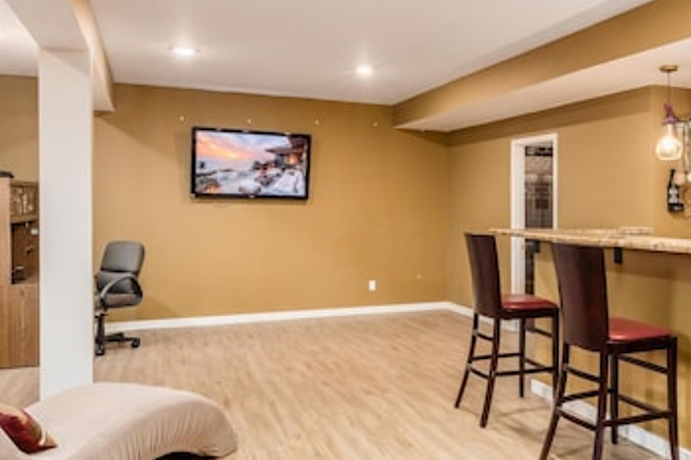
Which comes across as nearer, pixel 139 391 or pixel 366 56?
pixel 139 391

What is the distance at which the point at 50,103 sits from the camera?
426 centimetres

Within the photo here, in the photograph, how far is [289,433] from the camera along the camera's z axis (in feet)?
12.7

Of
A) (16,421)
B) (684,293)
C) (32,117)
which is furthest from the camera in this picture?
(32,117)

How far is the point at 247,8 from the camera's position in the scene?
14.5 ft

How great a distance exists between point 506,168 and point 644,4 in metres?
3.24

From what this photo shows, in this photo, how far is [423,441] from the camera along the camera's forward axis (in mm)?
3627

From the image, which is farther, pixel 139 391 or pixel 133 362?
pixel 133 362

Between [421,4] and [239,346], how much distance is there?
11.8ft

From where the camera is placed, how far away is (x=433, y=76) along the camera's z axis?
623cm

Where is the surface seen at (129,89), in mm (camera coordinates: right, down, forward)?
(-2144, -1419, 7250)

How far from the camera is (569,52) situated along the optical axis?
4508 mm

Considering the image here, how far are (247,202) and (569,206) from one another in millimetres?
3532

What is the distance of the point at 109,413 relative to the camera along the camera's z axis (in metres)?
3.07

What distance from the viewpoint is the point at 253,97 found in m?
7.52

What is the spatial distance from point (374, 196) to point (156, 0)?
4055 millimetres

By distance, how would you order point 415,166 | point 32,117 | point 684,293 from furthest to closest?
1. point 415,166
2. point 32,117
3. point 684,293

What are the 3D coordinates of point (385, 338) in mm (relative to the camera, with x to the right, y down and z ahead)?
(414, 1070, 6499)

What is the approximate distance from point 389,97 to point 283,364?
3.39 metres

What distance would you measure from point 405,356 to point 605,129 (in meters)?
2.57

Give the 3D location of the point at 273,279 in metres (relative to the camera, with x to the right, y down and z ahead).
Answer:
(-0.77, 0.56, 7.61)

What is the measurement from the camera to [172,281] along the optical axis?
7.33m
